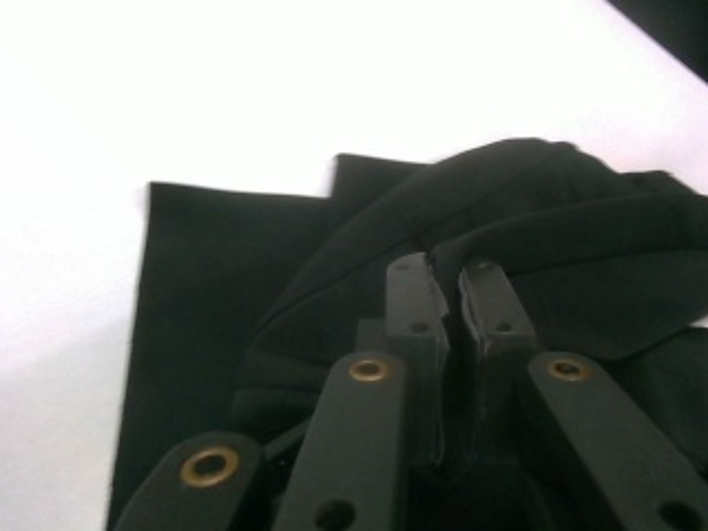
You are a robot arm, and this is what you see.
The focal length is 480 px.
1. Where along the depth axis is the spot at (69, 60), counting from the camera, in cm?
23.3 centimeters
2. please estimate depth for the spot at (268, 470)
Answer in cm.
6.1 centimeters
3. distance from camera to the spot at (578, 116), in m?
0.336 meters
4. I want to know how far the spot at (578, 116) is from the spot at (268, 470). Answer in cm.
35.2 centimeters
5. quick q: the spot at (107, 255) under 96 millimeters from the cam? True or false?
false
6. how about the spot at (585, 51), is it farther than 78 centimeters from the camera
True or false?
false
